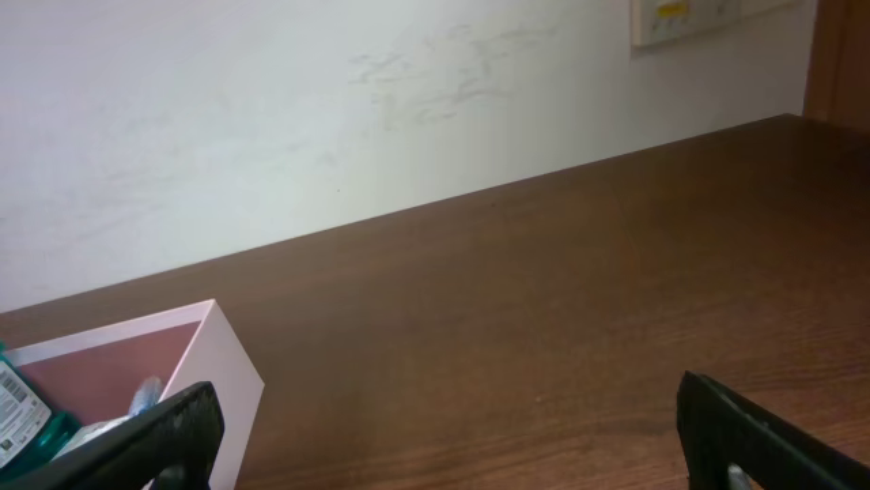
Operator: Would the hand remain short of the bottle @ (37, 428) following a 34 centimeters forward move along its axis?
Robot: no
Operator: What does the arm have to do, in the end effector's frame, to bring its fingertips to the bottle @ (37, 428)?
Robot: The fingertips will meet the bottle @ (37, 428) after a gripper-frame move of 29.5 centimeters left, 18.9 centimeters down and 16.6 centimeters forward.
